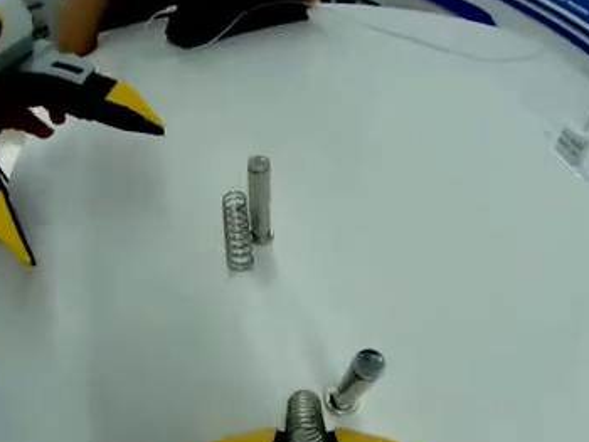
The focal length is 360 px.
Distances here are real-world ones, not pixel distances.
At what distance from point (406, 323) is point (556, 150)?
1.057ft

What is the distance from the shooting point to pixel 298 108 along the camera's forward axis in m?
0.321

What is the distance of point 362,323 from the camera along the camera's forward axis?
0.183m

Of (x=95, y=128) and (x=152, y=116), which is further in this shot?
(x=95, y=128)

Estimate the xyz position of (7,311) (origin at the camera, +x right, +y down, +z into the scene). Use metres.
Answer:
(-0.187, 0.051, 0.168)

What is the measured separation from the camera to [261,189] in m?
0.181

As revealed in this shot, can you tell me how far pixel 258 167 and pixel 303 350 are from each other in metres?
0.095

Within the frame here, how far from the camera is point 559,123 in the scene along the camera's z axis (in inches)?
15.47

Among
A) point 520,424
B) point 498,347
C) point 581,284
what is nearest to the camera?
point 520,424

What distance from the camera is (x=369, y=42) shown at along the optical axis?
47.0cm

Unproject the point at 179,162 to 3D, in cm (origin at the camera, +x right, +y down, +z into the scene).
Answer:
(-8.9, -4.7, 26.2)

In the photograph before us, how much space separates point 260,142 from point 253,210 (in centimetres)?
10.5

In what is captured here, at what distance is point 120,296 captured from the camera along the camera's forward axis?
18.4 centimetres

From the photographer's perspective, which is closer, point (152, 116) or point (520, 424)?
point (520, 424)

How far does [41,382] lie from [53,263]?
3.21 inches

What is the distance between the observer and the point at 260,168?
6.78 inches

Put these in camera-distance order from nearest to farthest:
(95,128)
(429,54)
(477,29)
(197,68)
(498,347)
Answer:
1. (498,347)
2. (95,128)
3. (197,68)
4. (429,54)
5. (477,29)

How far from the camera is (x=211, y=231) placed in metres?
0.219

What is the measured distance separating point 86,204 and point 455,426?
0.277 m

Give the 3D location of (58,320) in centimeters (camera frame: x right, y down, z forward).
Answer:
(-14.1, 5.4, 17.0)

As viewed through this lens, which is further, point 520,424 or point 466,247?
point 466,247

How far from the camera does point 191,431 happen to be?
0.458ft

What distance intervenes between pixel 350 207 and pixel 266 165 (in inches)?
3.39
